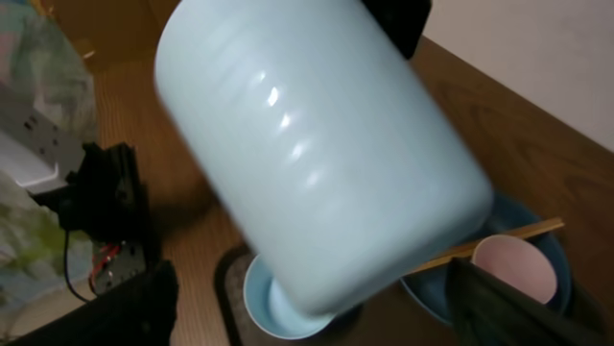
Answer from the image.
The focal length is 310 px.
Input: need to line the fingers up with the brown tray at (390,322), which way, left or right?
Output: Right.
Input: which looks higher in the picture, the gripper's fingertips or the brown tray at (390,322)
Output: The gripper's fingertips.
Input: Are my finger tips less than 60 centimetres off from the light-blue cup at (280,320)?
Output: Yes.
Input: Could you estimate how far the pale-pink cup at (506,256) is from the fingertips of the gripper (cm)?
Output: About 33.6 centimetres.
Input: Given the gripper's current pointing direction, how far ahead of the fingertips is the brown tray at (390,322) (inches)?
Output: About 7.7 inches.
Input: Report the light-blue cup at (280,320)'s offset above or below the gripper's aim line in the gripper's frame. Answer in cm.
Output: Down: 25.7 centimetres.
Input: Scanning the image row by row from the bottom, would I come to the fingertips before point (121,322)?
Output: No.
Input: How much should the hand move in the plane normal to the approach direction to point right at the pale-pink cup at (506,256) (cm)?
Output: Right: 22.1 centimetres, then down: 15.5 centimetres.
